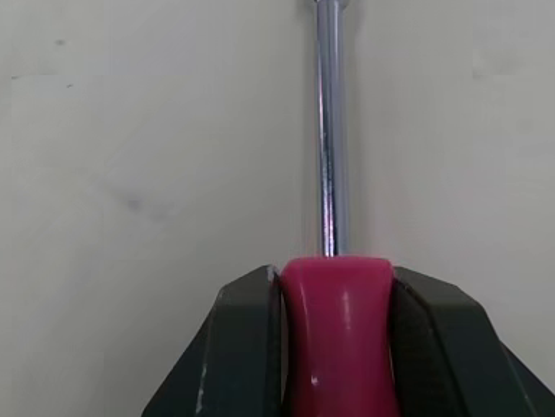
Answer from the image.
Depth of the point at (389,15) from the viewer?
12 centimeters
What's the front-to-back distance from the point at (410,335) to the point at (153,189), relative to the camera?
3 centimeters
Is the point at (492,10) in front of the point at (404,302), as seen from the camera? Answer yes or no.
no
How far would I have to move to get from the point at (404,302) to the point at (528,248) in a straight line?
3 centimeters
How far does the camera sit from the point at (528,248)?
10 centimeters
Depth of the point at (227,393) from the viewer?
6 centimeters
